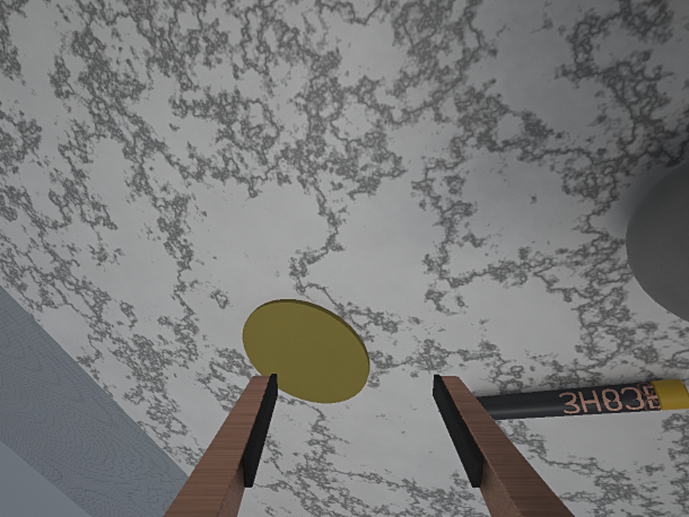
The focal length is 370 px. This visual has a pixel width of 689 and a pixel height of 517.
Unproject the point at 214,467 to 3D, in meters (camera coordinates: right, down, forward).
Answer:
(-0.027, 0.044, 0.076)

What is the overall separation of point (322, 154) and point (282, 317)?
120 millimetres

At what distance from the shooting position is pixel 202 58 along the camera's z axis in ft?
0.608

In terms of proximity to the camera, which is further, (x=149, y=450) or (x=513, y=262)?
(x=149, y=450)

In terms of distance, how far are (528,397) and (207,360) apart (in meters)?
0.247

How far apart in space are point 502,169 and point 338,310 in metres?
0.130

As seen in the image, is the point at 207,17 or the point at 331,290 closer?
the point at 207,17

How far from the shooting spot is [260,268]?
24.5 cm

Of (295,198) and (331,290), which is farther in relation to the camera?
(331,290)

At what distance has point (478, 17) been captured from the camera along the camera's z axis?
14.7cm

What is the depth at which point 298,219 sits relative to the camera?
21.7 cm

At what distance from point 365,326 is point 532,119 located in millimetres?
151

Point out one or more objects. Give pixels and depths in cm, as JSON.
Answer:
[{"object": "coaster", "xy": [306, 350], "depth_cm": 26.7}, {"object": "marker", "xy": [590, 401], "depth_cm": 21.0}]

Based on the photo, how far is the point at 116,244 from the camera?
273 mm

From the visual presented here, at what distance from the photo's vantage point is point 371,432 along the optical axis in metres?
0.301

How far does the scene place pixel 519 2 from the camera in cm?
14.2

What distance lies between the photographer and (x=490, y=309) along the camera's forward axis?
21.2 centimetres

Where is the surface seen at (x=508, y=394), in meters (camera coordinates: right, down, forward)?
(0.105, 0.087, 0.235)
